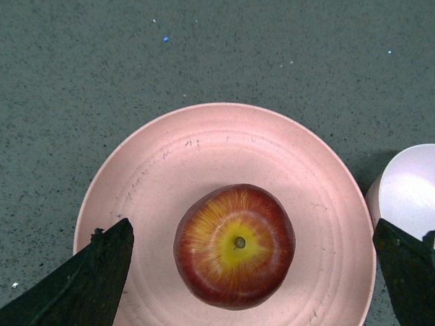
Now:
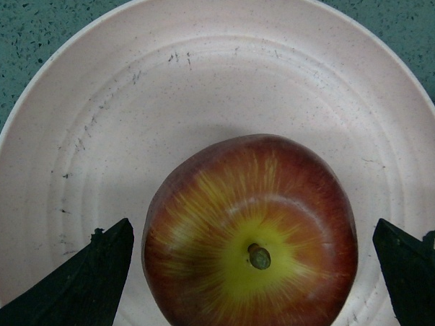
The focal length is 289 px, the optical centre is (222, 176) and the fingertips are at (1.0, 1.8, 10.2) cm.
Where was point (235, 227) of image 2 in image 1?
[227, 226]
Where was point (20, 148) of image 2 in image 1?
[96, 197]
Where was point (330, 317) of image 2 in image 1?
[279, 275]
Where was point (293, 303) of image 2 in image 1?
[258, 267]
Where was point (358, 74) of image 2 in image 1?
[303, 151]
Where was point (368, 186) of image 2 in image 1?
[317, 221]
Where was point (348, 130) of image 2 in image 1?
[300, 185]
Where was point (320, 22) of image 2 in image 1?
[276, 122]
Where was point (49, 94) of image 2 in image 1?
[116, 165]
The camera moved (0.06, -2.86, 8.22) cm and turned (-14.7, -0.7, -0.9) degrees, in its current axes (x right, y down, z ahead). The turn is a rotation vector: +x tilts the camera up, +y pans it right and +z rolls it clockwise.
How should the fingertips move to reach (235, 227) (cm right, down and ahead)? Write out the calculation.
In image 1: (227, 226)
Lens distortion: small
Corrected for the turn = (227, 226) rotated by (14.7, 0.7, 0.9) degrees = (230, 151)
Parallax in y = 151 − 227 = -76 px
Pixels from centre = 151 − 176 = -25 px
Depth = (focal length × move down − pixels from centre × move ahead) / parallax = (289 × (-2.86) − (-25) × 8.22) / (-76) = (-826.54 − (-205.5)) / (-76) = -621.04 / (-76) = 8.2 cm
Right of the camera = (x − centre x) × depth / focal length = (235 − 222) × 8.2 / 289 = 0.4 cm
Down from the camera = (y − centre y) × depth / focal length = (227 − 176) × 8.2 / 289 = 1.4 cm
Offset = (right, down, depth) − fingertips = (0.4, 1.4, 8.2) − (1.0, 1.8, 10.2) = (-0.6, -0.4, -2.0) cm
Between the fingers? maybe
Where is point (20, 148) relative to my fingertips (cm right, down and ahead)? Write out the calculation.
In image 1: (96, 197)
Lens distortion: small
Corrected for the turn = (96, 197) rotated by (14.7, 0.7, 0.9) degrees = (99, 120)
Parallax in x = 99 − 20 = 79 px
Pixels from centre = 99 − 222 = -123 px
Depth = (focal length × move right − pixels from centre × move ahead) / parallax = (289 × 0.06 − (-123) × 8.22) / 79 = (17.34 − (-1011.06)) / 79 = 1028.4 / 79 = 13.0 cm
Right of the camera = (x − centre x) × depth / focal length = (20 − 222) × 13.0 / 289 = -9.1 cm
Down from the camera = (y − centre y) × depth / focal length = (148 − 176) × 13.0 / 289 = -1.3 cm
Offset = (right, down, depth) − fingertips = (-9.1, -1.3, 13.0) − (1.0, 1.8, 10.2) = (-10.1, -3.1, 2.8) cm
Between the fingers? no
